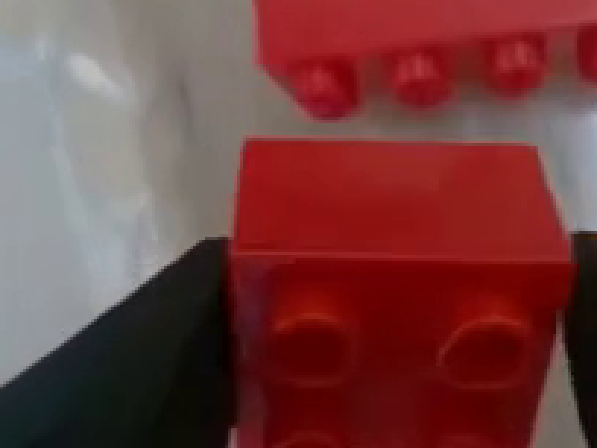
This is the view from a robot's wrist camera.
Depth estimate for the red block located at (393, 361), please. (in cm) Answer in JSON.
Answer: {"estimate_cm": 9.7}
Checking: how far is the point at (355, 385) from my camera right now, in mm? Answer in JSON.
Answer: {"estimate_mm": 99}
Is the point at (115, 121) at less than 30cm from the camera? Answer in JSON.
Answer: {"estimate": true}
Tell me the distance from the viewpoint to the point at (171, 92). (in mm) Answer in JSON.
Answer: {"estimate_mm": 190}
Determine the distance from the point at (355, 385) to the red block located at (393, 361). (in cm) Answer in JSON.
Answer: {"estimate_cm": 0.5}
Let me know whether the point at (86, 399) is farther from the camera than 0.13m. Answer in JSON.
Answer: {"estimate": false}
